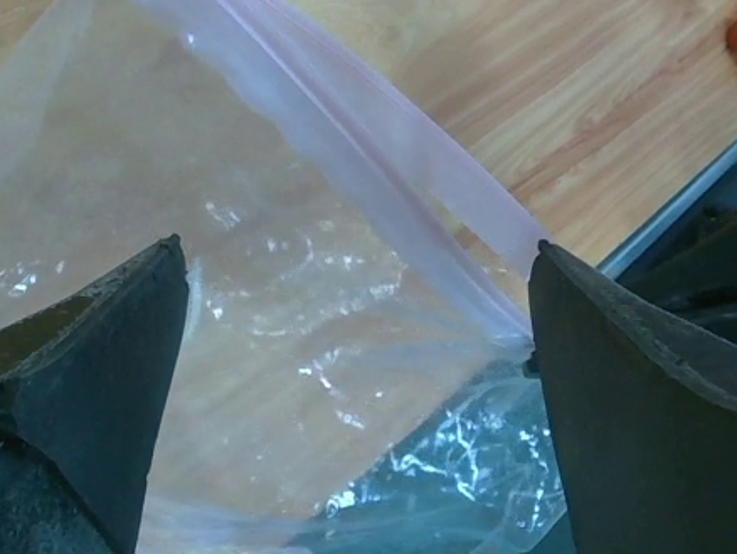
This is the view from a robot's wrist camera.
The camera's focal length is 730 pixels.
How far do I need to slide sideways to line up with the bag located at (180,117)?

2.9 inches to the left

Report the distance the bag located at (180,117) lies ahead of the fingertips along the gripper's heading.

around 4.8 inches

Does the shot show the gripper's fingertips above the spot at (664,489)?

yes

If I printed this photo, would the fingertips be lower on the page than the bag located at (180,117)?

yes

